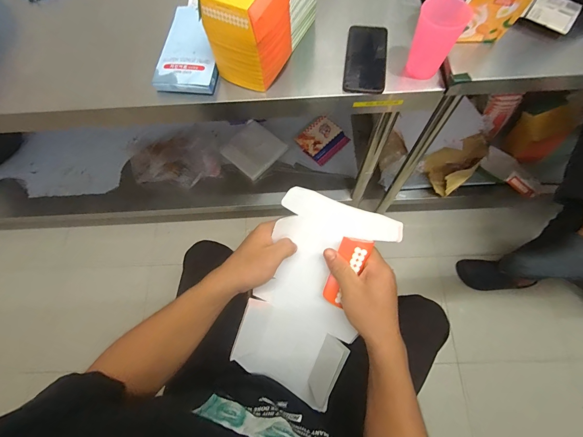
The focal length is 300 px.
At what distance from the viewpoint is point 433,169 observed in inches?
43.80

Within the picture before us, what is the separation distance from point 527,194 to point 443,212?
0.283 meters

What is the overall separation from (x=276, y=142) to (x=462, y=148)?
2.311 feet

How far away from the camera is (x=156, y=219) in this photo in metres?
1.330

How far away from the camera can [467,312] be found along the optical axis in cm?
120.2

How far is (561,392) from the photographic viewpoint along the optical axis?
1127 millimetres

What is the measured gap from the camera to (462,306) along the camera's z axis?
1.216 meters

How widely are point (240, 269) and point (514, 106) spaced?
119.7 cm

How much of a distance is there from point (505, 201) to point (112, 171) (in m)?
1.567

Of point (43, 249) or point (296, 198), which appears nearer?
point (296, 198)

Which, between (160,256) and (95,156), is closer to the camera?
(95,156)

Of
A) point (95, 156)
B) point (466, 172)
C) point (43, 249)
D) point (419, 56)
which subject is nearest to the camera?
point (419, 56)

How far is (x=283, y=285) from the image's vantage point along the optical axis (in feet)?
1.484

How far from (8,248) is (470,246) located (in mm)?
1992

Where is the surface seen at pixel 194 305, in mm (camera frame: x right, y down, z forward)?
(-125, 113, 391)

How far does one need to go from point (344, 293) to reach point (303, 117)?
97.9 centimetres

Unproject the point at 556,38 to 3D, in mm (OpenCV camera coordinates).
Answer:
(515, -349, 587)

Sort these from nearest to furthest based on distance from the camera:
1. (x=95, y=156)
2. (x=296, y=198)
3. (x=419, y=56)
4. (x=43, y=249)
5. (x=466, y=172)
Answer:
(x=296, y=198) → (x=419, y=56) → (x=466, y=172) → (x=95, y=156) → (x=43, y=249)

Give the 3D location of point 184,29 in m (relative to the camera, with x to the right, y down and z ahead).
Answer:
(-0.235, -0.416, 0.665)

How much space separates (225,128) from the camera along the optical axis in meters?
1.252

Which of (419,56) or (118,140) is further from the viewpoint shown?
(118,140)

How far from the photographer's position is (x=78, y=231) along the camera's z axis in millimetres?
1381

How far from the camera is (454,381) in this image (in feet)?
3.486
